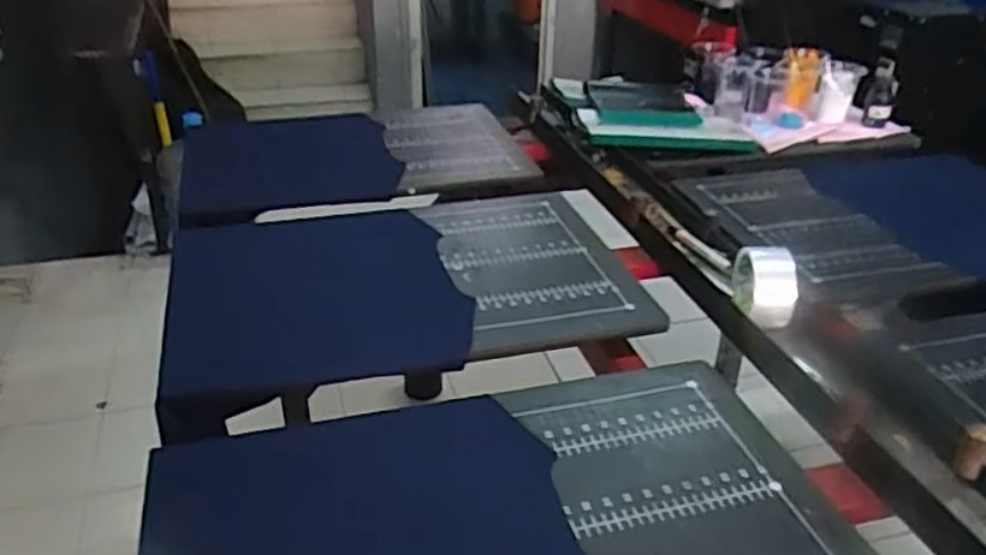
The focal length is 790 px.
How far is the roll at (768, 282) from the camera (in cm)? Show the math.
Endpoints: (764, 246), (764, 329)
Actual span ≈ 10.1 cm
Span in the image = 329 - 246 = 83 px
Distance from the camera = focal length · actual span / span in the image = 790 · 10.1 / 83 = 96.1 cm
